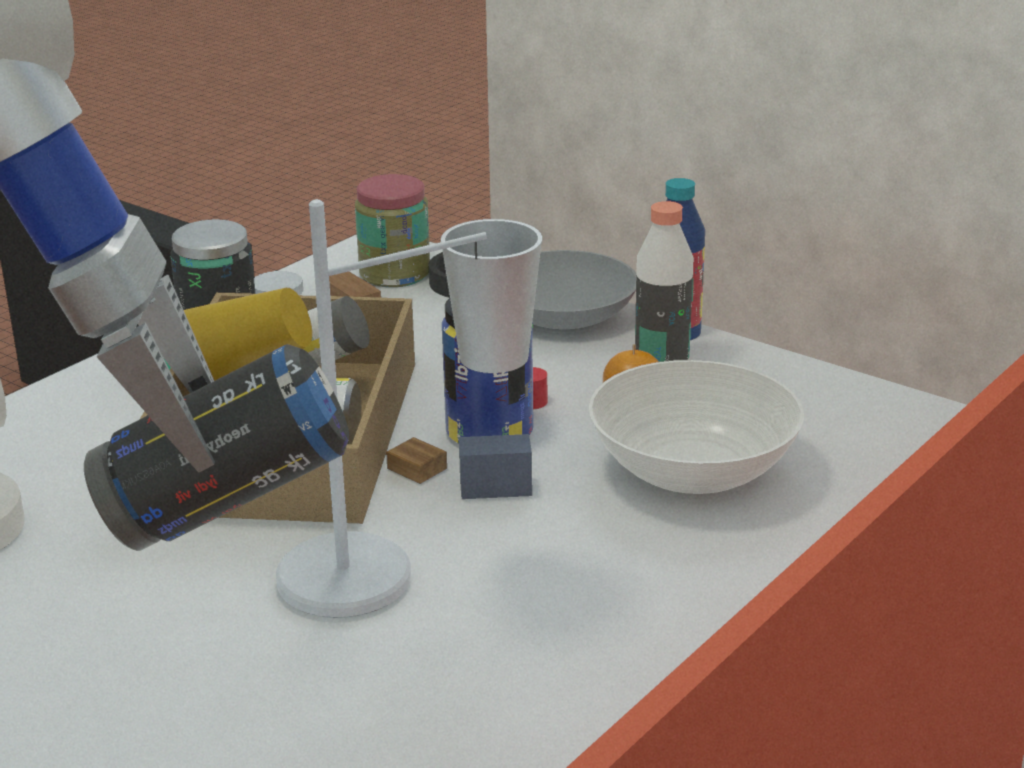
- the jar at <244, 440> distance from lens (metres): 0.90
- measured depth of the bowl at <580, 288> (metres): 1.83
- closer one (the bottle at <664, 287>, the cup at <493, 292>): cup
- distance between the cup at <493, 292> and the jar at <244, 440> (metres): 0.39
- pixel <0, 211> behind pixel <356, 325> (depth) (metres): 1.57
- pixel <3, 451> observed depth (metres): 1.55
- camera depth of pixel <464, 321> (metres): 1.28
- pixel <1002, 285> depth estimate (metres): 1.80
